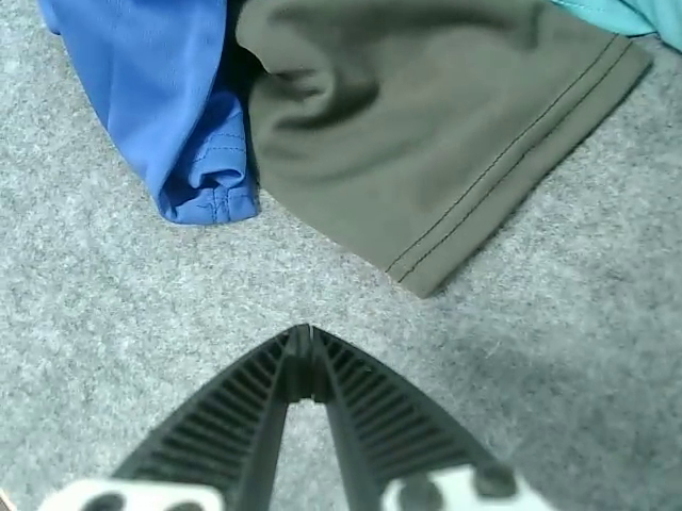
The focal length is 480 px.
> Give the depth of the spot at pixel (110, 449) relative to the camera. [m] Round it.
0.21m
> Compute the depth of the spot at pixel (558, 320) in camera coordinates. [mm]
193mm
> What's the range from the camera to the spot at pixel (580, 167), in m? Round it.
0.21m
